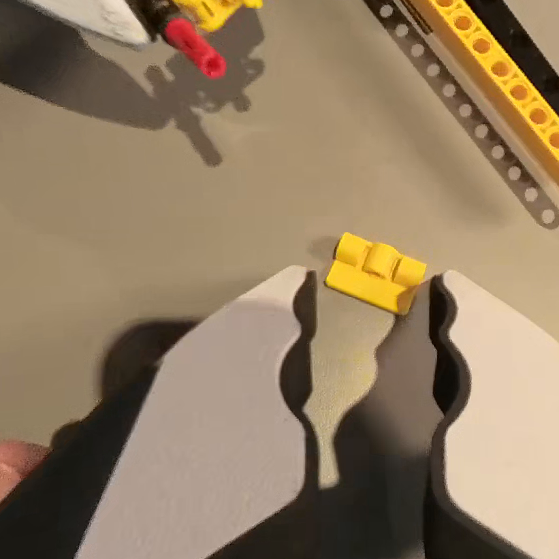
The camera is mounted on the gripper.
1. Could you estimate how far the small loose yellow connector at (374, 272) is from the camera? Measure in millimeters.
Around 147 millimeters.
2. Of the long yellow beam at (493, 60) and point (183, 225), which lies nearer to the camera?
The long yellow beam at (493, 60), by the look of it.
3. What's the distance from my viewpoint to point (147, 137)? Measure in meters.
That's 0.169 meters.
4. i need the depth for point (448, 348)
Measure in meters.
I'd estimate 0.096 meters.
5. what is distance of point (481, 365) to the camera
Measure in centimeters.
Close to 9.0 centimeters.
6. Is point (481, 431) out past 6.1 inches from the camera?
no
